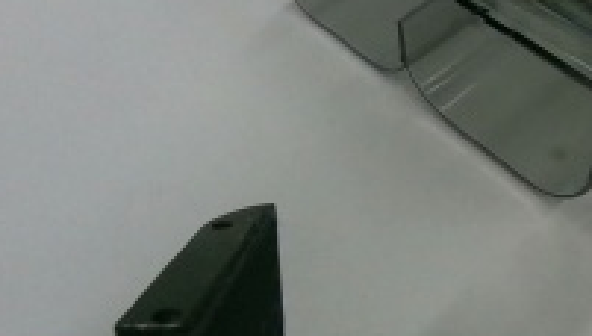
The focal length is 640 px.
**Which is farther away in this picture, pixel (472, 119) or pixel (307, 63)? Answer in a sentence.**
When pixel (472, 119) and pixel (307, 63) are compared by camera distance, the farther is pixel (307, 63).

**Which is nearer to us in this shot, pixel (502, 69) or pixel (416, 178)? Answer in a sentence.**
Weighing pixel (502, 69) against pixel (416, 178) for camera distance, the nearer is pixel (502, 69).

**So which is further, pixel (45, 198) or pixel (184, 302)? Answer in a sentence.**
From the camera's viewpoint, the farther of pixel (45, 198) and pixel (184, 302) is pixel (45, 198).

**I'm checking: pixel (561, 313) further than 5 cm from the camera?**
yes

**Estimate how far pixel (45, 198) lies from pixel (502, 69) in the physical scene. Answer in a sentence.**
The 3D distance between pixel (502, 69) and pixel (45, 198) comes to 12.5 cm.

